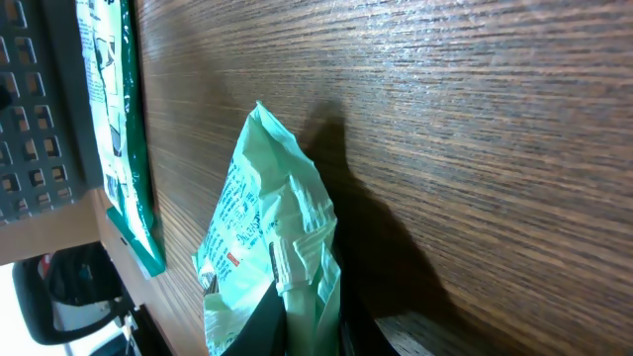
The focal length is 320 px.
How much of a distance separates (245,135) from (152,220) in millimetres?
231

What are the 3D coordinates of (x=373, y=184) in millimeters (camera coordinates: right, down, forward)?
(16, 2, 86)

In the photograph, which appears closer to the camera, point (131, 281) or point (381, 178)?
point (381, 178)

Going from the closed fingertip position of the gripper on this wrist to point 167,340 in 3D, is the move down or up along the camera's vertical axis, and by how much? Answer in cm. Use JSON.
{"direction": "down", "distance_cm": 16.3}

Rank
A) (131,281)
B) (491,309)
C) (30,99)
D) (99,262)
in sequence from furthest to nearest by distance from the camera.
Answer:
1. (99,262)
2. (131,281)
3. (30,99)
4. (491,309)

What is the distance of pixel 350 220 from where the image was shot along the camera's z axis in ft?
0.32

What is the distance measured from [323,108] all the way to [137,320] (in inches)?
18.68

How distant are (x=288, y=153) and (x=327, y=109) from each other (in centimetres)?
1.8

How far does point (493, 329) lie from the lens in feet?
0.23

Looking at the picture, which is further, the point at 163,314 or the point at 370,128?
the point at 163,314

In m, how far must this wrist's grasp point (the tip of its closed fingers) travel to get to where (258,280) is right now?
0.02

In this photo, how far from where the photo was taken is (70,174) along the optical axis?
40.5 cm

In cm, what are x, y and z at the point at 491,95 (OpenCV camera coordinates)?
(3.3, -1.5, 6.0)

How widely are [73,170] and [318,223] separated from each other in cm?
44.9

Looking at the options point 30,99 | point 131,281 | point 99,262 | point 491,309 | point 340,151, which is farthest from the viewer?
point 99,262

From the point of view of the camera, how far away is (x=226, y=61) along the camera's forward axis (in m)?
0.13

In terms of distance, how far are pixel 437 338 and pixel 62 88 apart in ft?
1.54

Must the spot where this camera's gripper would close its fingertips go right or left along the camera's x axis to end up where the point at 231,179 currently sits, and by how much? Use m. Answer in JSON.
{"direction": "left", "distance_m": 0.024}

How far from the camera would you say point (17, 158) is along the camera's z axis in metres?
0.36

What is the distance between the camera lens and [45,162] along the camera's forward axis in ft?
1.26

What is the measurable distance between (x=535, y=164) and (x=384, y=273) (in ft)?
0.16

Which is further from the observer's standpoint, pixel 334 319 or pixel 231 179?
pixel 231 179

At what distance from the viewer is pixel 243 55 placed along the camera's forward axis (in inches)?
4.73

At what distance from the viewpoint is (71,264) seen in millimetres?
1286

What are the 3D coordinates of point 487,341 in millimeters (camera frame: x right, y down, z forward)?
(39, 37, 71)

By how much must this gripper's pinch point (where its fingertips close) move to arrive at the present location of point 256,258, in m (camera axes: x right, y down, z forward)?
(-0.017, -0.010, 0.001)

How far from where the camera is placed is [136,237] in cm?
30.1
